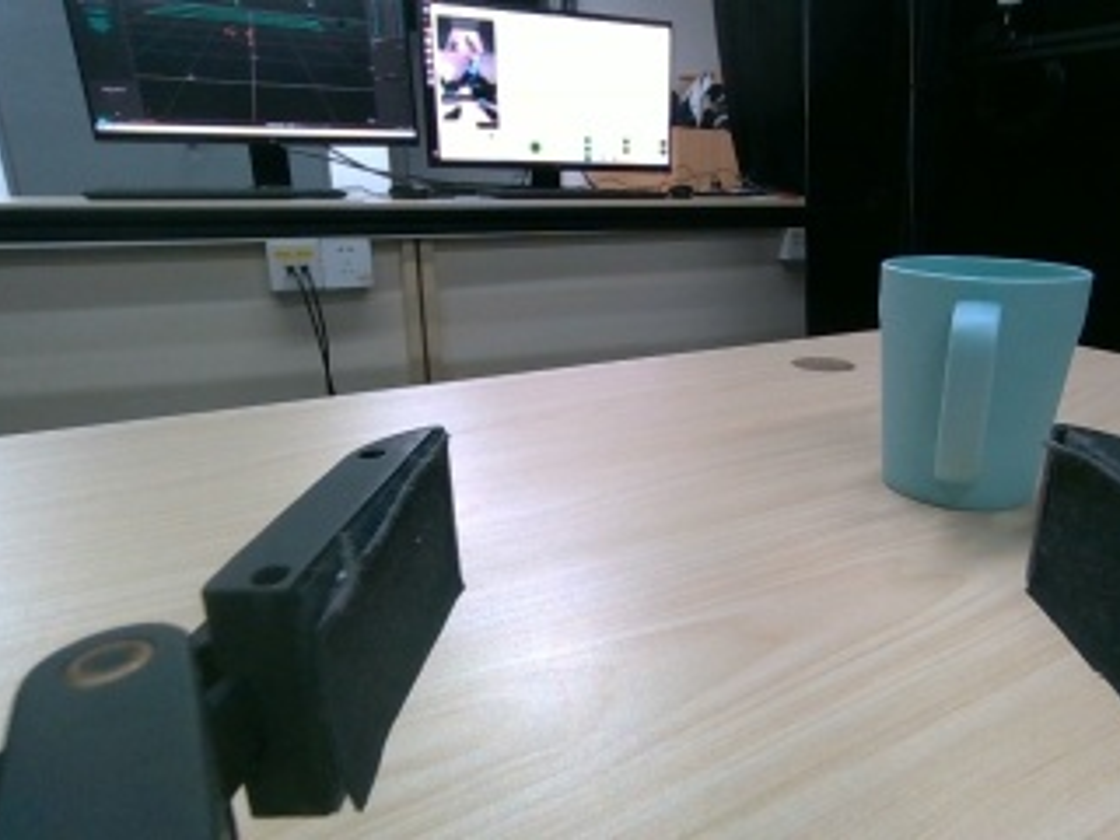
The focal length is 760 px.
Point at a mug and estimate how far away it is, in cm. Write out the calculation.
Pixel: (981, 313)
Edge pixels: (883, 383), (1062, 383)
Span in the image = 1062 - 883 = 179 px
Real span ~ 7.1 cm
Distance from the camera = focal length * real span / span in the image = 760 * 7.1 / 179 = 30.1 cm
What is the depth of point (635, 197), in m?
1.433
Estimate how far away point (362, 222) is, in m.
1.050
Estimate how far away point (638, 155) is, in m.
1.818
